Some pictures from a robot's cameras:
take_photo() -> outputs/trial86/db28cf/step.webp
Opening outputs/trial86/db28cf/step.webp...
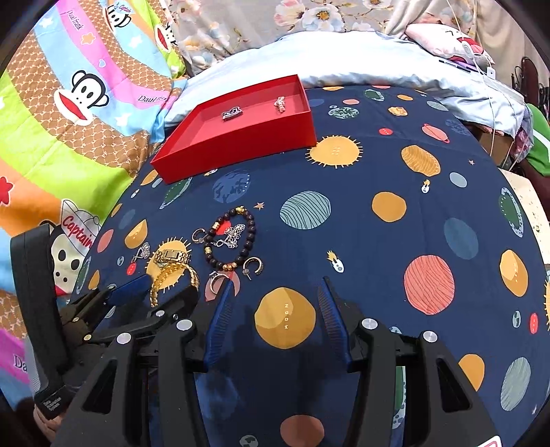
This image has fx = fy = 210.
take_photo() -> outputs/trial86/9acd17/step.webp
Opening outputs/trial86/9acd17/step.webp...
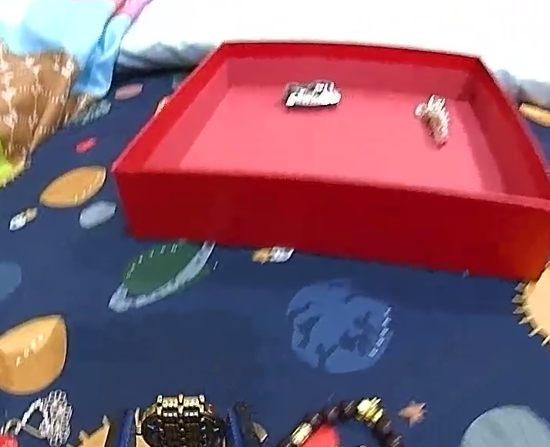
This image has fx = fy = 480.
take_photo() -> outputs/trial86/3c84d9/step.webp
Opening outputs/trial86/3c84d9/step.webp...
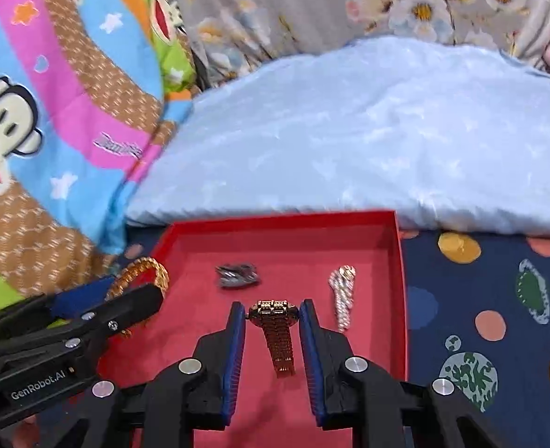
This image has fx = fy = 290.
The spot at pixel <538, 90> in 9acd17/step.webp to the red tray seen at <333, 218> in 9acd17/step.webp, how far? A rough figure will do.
Just about 12 inches.

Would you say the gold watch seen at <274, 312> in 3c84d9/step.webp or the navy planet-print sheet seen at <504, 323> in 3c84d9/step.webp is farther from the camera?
The navy planet-print sheet is the farther one.

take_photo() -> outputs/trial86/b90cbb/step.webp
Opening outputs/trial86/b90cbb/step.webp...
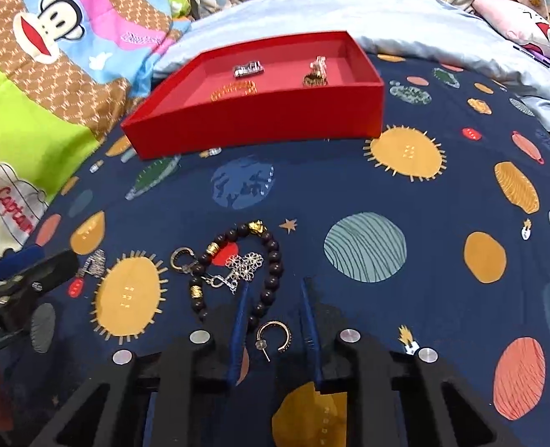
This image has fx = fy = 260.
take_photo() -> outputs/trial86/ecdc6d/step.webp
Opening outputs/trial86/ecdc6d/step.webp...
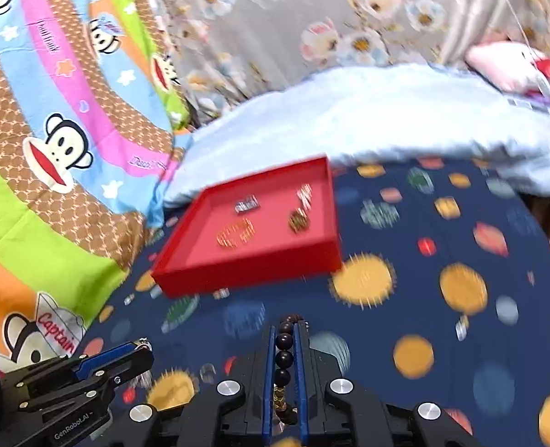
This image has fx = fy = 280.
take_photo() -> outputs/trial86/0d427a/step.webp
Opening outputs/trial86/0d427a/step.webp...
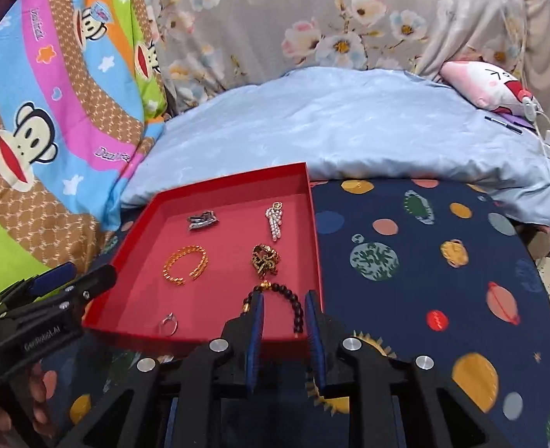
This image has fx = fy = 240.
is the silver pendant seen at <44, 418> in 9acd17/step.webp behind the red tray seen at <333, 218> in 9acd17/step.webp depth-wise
Nope

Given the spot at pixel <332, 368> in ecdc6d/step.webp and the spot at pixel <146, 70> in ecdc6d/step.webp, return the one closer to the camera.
The spot at pixel <332, 368> in ecdc6d/step.webp is closer.

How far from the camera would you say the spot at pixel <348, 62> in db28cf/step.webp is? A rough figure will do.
Somewhere near 16 inches.

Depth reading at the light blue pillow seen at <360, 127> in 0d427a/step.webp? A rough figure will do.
About 17 inches.

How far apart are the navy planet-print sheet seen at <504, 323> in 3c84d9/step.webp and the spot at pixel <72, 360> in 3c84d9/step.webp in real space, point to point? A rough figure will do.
Looks like 11 inches.

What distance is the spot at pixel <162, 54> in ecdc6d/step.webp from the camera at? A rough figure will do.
Its depth is about 38 inches.

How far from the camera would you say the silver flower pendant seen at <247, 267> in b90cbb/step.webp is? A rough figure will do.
6 inches, roughly.

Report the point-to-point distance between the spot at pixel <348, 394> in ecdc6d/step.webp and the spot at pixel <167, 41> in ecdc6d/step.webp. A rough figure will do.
Around 52 inches, point to point.

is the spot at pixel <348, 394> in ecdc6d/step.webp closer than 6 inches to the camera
Yep

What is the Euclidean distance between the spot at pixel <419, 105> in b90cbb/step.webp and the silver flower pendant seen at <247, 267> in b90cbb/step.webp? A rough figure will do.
approx 9 inches

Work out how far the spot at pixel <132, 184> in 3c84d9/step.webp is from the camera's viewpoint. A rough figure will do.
I'd say 17 inches.

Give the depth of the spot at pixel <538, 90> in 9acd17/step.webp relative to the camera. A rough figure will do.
Close to 16 inches.

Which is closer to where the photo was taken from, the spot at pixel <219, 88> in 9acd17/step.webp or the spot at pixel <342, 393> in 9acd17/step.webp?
The spot at pixel <342, 393> in 9acd17/step.webp is closest.

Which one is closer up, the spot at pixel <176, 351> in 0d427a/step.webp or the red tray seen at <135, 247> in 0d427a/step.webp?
The spot at pixel <176, 351> in 0d427a/step.webp is the nearer one.

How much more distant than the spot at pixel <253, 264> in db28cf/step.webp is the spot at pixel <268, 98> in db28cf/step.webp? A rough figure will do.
The gap is 9 inches.

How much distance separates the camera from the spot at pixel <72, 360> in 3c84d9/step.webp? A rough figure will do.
It's roughly 3 inches from the lens.

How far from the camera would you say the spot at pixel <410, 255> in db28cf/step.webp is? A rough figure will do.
Somewhere near 6 inches.

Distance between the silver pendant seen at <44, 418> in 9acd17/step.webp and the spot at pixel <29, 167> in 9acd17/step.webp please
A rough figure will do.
It's about 10 inches.

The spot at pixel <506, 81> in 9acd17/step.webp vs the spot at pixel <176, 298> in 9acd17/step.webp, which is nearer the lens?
The spot at pixel <176, 298> in 9acd17/step.webp, I think.

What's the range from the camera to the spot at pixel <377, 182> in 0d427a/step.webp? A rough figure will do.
The camera is 13 inches from the spot at pixel <377, 182> in 0d427a/step.webp.

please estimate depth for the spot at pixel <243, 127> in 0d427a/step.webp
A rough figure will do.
I'd say 21 inches.

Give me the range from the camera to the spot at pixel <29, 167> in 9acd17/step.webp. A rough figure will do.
The spot at pixel <29, 167> in 9acd17/step.webp sits about 15 inches away.

